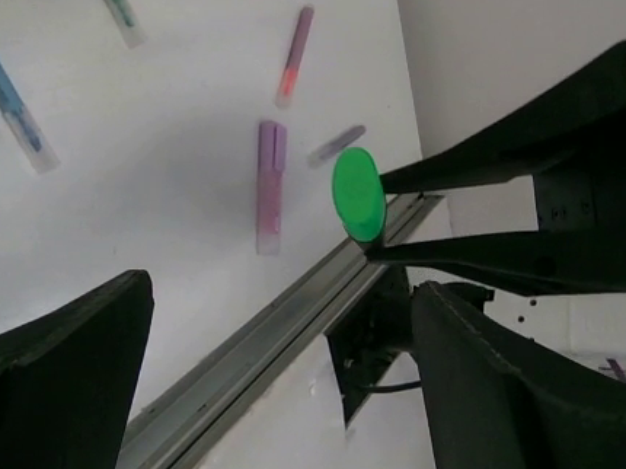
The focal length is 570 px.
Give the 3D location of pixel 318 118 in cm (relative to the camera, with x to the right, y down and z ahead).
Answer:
(0.5, -11.8, 58.0)

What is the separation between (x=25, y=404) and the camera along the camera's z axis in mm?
84

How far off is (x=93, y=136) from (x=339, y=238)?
0.32 m

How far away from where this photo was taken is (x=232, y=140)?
46.6 cm

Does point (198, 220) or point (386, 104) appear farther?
point (386, 104)

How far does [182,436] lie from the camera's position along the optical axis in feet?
1.38

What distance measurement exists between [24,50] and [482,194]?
0.69 meters

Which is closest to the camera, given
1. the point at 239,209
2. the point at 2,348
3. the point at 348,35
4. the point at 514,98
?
the point at 2,348

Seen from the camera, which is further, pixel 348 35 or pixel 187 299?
pixel 348 35

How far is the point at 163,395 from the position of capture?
15.86 inches

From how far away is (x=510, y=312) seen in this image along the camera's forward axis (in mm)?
551

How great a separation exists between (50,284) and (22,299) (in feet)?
0.06

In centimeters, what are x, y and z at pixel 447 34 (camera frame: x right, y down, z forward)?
(18.9, -28.2, 80.1)

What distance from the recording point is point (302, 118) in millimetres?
556

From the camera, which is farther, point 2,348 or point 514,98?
point 514,98

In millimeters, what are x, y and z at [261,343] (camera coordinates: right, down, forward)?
(-45, 94, 500)

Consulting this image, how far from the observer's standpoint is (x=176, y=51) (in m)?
0.41

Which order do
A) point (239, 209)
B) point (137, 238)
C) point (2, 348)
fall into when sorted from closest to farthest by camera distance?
point (2, 348), point (137, 238), point (239, 209)

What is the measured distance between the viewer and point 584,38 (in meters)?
0.72

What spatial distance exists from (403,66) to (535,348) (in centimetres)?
72.9

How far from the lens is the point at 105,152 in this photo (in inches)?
14.21

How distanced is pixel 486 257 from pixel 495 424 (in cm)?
13.3

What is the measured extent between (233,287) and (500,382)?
397 millimetres
